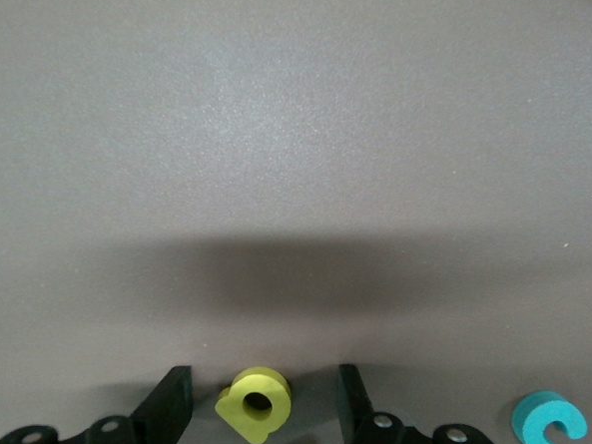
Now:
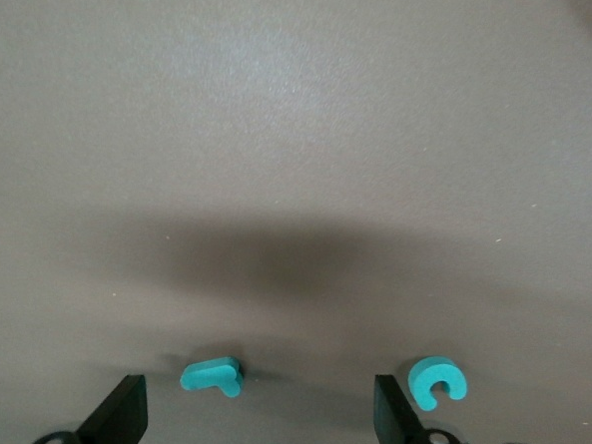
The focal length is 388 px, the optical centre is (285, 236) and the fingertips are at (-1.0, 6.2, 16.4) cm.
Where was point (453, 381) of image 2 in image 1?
[568, 419]
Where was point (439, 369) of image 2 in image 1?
[549, 407]
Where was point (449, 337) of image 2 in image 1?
[547, 367]
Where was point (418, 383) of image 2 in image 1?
[528, 428]
